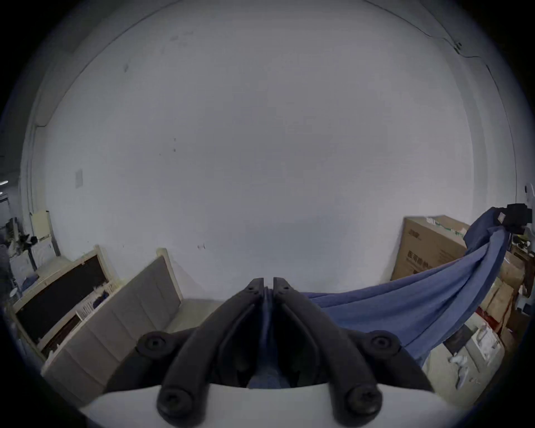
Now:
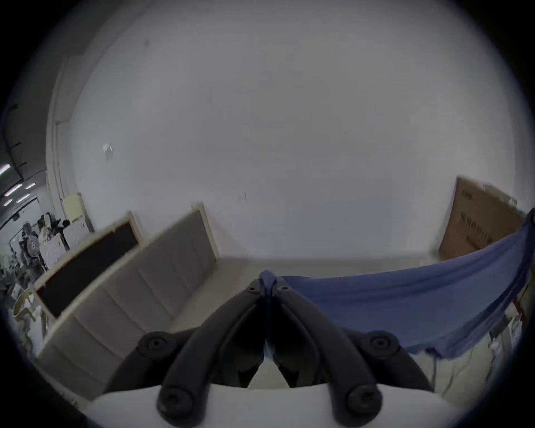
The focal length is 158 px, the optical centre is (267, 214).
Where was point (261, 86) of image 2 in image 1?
[220, 147]
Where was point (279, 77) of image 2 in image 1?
[237, 139]
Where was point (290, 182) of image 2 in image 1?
[243, 236]
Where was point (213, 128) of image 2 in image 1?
[176, 183]
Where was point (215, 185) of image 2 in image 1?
[177, 235]
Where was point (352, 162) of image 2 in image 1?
[298, 219]
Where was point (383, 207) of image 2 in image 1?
[328, 254]
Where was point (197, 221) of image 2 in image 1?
[161, 266]
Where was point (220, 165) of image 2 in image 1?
[182, 217]
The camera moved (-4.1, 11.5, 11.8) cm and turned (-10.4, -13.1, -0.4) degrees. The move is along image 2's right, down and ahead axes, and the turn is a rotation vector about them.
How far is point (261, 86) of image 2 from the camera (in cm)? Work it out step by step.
Match in image 1: (220, 147)
Lens distortion: too large to triangulate
Depth ≈ 55.7 cm
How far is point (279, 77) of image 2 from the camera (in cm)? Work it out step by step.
Match in image 1: (237, 139)
Lens distortion: too large to triangulate
Depth ≈ 52.0 cm
